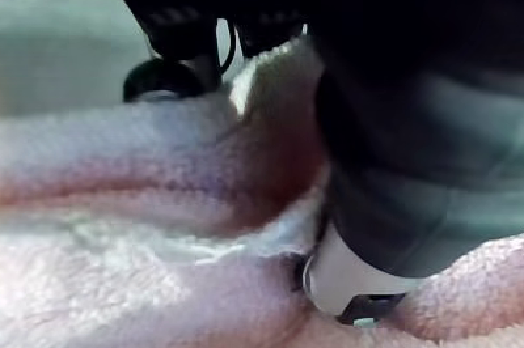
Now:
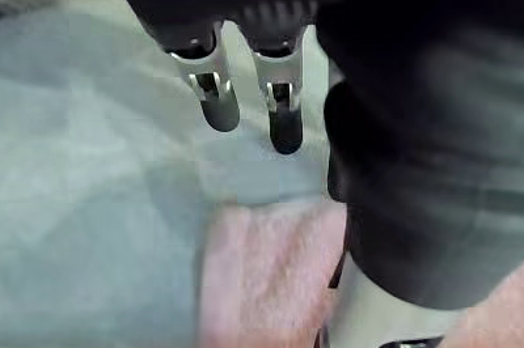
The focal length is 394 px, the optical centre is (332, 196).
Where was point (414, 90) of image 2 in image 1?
on the gripper
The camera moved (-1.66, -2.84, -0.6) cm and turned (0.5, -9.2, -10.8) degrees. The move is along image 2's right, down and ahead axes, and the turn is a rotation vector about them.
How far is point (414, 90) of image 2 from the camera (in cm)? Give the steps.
Match in image 1: it moves with the camera, so can't triangulate
Depth: about 5.4 cm
